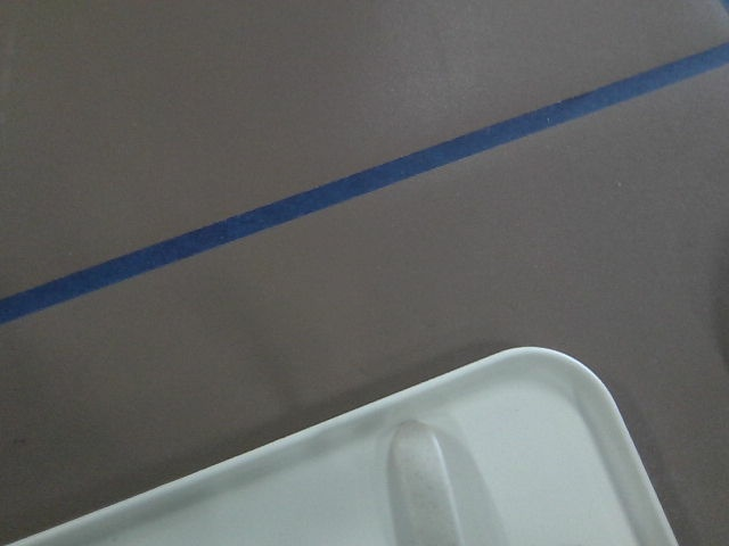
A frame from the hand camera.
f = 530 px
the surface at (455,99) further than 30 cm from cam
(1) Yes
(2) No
(2)

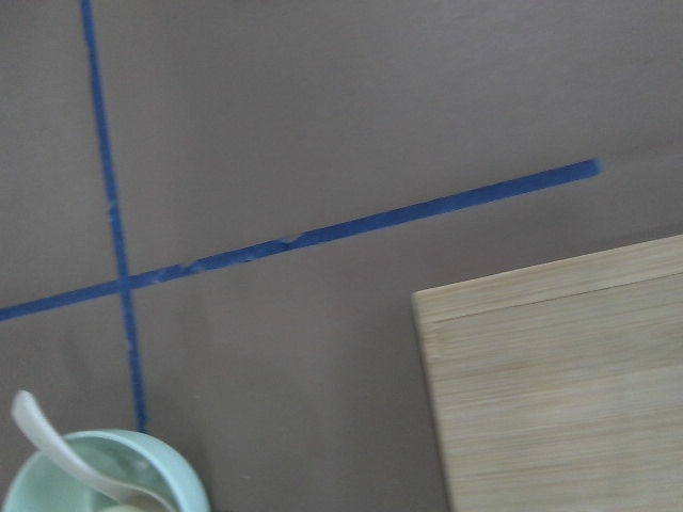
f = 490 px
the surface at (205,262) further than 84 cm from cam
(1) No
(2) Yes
(1)

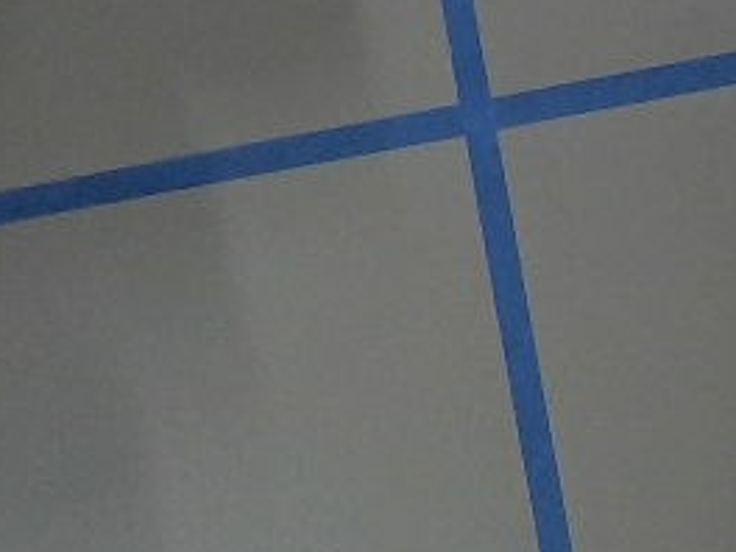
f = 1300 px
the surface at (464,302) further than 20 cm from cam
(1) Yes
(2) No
(1)

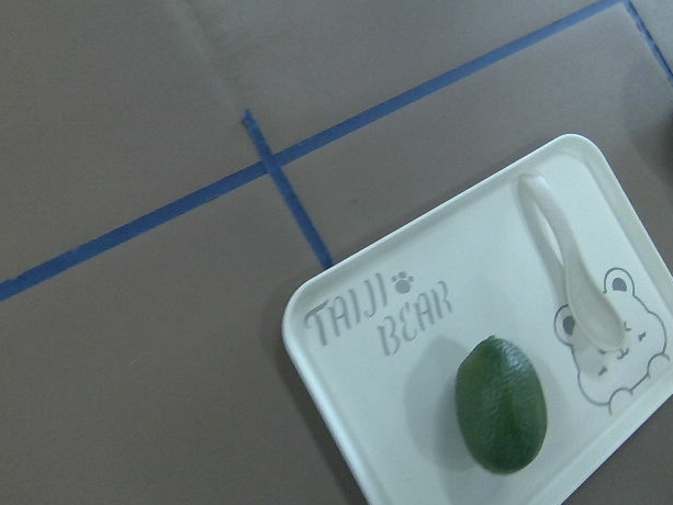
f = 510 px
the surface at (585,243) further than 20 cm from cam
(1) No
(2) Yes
(2)

